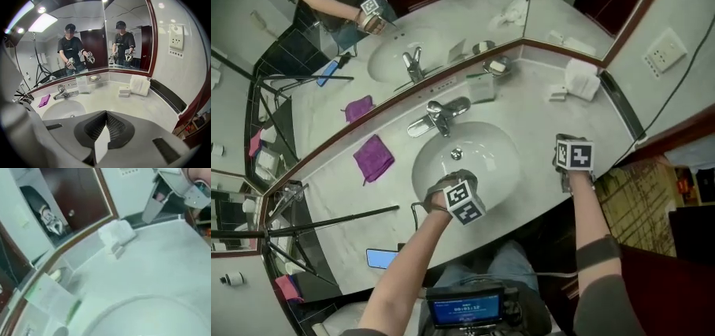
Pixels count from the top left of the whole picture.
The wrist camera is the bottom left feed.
What is the distance between the camera and the spot at pixel (98, 292) in centimetres? No need to be exact. Tell me briefly.
Answer: About 38 cm.
What is the distance between the camera and the bowl located at (139, 329) in centimetres? No need to be exact. Tell me briefly.
Answer: About 28 cm.
What is the distance between the camera and the spot at pixel (154, 309) in centimetres? No need to be exact. Tell me briefly.
Answer: About 27 cm.
What is the distance between the camera and the spot at pixel (152, 292) in centimetres? No need to be exact. Tell me briefly.
Answer: About 27 cm.
